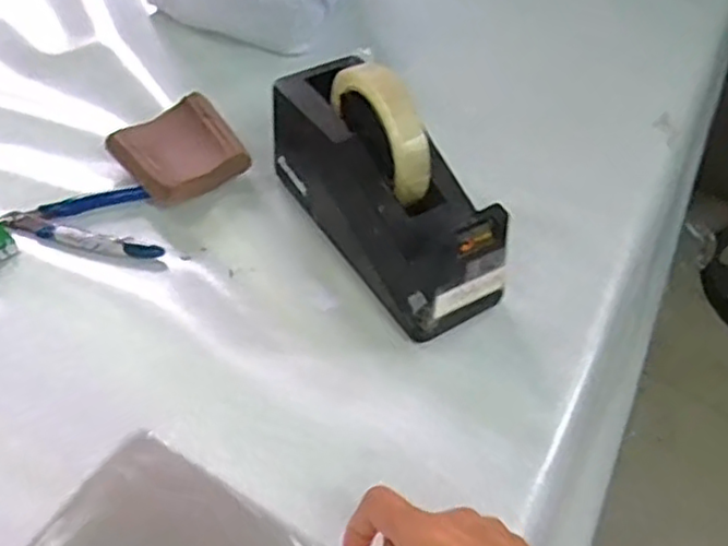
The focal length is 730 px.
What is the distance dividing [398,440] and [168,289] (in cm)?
19.1

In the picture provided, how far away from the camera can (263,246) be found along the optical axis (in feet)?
1.790

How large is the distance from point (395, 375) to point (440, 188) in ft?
0.422

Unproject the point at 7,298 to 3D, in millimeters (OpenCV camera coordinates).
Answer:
(-239, 17, 492)

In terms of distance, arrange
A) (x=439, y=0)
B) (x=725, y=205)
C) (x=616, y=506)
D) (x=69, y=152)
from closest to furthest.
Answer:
(x=69, y=152) < (x=439, y=0) < (x=616, y=506) < (x=725, y=205)

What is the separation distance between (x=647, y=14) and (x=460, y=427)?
0.501 metres

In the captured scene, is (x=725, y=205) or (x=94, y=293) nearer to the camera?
(x=94, y=293)

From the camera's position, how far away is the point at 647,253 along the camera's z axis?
1.964 ft

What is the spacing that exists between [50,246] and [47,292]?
0.042 meters

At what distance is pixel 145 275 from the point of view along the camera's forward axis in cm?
51.7

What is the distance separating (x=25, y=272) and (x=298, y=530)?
264 millimetres

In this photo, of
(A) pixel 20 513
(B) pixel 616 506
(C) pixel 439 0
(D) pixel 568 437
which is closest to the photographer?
(A) pixel 20 513

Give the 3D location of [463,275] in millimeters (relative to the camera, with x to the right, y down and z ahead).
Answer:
(63, 2, 464)

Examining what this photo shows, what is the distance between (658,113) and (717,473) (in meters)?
0.913

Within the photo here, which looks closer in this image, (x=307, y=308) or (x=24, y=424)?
(x=24, y=424)

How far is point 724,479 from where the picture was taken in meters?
1.325

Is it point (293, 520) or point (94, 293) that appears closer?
point (293, 520)

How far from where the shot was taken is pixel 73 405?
1.466 feet

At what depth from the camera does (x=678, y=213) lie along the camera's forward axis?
2.311 ft

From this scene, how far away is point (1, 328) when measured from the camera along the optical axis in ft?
1.565

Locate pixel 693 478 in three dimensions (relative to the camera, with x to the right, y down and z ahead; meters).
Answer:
(0.599, 0.374, 1.333)

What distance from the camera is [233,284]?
1.690 ft

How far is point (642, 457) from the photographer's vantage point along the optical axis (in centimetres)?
135.8
